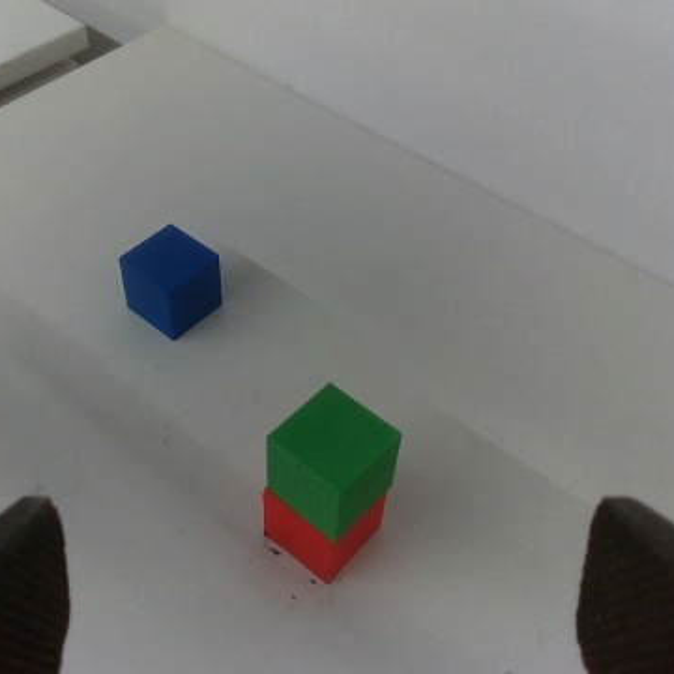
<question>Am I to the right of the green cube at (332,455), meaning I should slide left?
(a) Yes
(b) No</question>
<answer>(b)</answer>
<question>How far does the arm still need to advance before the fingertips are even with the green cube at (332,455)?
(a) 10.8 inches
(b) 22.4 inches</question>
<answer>(a)</answer>
